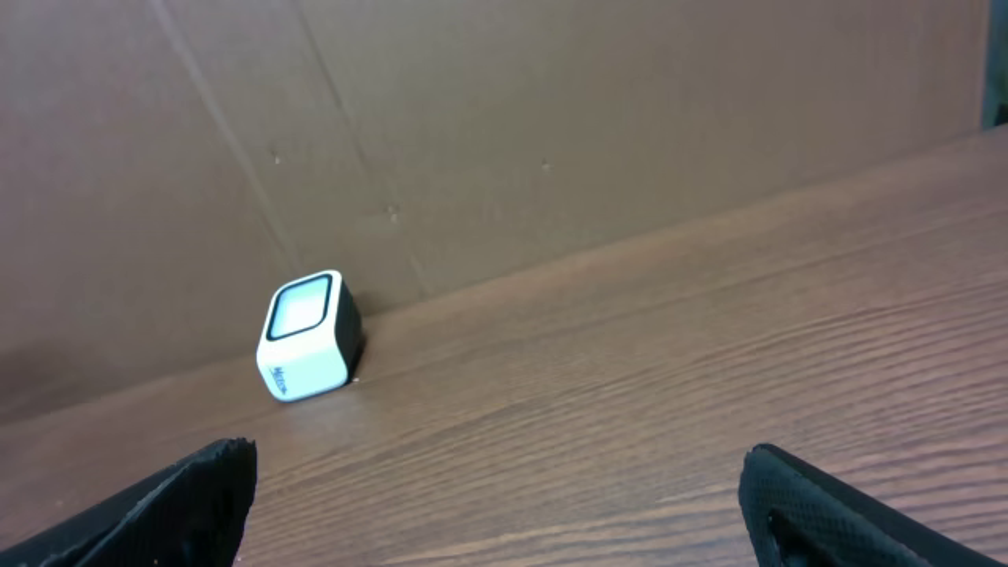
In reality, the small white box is 11 centimeters wide.
